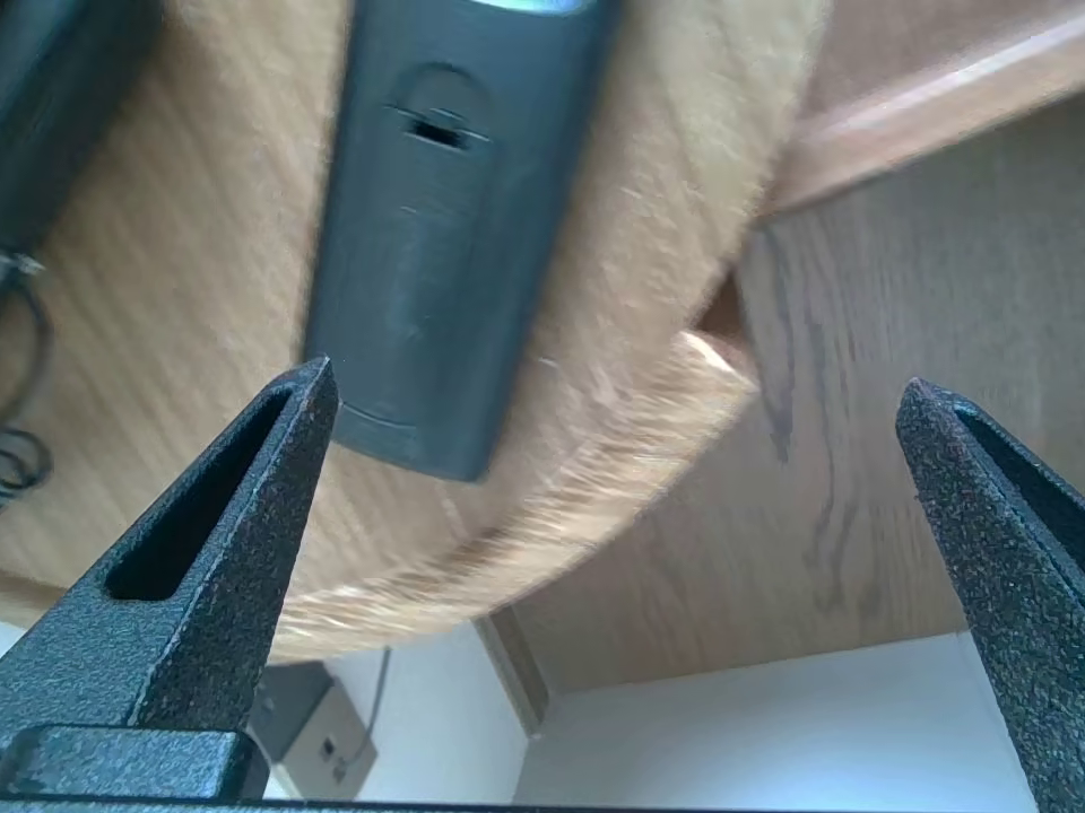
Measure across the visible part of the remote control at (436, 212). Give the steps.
Real size ≈ 4.6 cm
Opposite edges: (329, 182), (551, 246)
Size in the image = √((551 - 329)² + (246 - 182)²) = 231 px
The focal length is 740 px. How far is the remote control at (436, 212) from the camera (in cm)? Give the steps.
Depth = focal length · real size / size in the image = 740 · 4.6 / 231 = 14.7 cm
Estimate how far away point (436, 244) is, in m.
0.146
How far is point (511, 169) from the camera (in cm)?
13.9
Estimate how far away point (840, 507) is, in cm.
79.1
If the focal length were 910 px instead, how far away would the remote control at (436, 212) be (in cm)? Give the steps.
Depth = focal length · real size / size in the image = 910 · 4.6 / 231 = 18.1 cm
